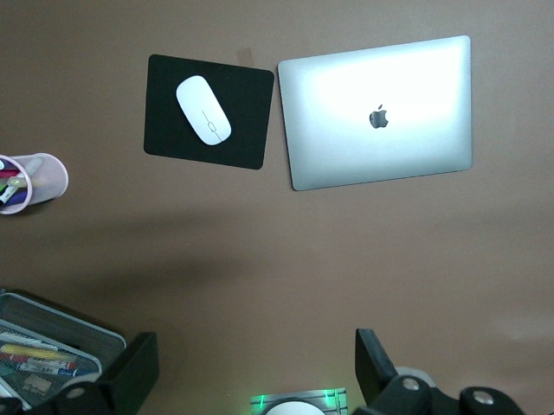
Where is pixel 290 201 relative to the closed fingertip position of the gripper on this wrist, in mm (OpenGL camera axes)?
(29, 78, -421)

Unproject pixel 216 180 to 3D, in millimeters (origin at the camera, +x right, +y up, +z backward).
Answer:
(-109, 53, -580)

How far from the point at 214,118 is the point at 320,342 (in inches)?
17.94

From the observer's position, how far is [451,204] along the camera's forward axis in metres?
0.580

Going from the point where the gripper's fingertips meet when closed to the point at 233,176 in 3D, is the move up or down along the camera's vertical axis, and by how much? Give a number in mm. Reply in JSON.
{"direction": "up", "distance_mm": 121}

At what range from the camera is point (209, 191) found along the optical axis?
585mm

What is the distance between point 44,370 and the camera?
0.618 meters

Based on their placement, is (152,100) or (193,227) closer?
(152,100)

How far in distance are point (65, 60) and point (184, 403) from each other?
2.209ft

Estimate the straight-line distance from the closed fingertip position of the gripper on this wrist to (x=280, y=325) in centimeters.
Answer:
49.9

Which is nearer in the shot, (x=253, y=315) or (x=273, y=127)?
(x=273, y=127)

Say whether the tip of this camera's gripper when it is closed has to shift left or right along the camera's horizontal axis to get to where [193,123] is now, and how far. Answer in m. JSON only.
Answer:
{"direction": "left", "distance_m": 0.128}

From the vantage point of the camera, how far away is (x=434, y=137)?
0.551m

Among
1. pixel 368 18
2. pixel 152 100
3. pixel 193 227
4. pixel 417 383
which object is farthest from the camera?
pixel 193 227

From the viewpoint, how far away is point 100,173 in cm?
58.2

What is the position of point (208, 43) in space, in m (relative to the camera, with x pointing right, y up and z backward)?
(-0.114, 0.268, -0.532)

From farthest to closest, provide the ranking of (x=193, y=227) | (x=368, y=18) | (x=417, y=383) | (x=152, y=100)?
(x=193, y=227)
(x=152, y=100)
(x=368, y=18)
(x=417, y=383)

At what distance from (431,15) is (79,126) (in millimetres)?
600

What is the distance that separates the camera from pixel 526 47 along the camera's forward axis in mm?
522

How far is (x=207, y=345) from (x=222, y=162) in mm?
356

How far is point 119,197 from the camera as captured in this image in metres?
0.590

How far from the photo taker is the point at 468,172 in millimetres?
567

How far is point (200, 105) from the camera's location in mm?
532

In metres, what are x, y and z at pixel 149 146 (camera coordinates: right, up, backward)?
(-0.222, 0.110, -0.569)

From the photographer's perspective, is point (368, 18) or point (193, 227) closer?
point (368, 18)

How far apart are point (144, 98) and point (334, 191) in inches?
13.91

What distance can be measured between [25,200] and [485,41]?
2.478 feet
